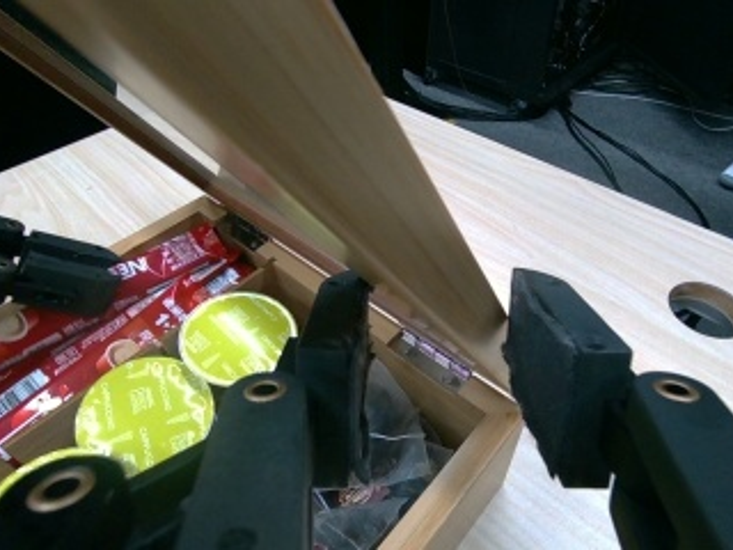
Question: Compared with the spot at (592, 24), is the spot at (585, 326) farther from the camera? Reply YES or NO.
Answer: NO

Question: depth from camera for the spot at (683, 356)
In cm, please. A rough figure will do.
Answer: 30cm

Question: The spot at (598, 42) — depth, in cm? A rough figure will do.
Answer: 182cm

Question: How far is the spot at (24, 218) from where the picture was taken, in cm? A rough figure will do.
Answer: 43cm

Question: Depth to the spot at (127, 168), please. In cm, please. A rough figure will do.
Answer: 48cm

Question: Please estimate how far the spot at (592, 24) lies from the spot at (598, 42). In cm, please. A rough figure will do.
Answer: 13cm

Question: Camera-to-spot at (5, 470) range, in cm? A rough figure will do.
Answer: 21cm

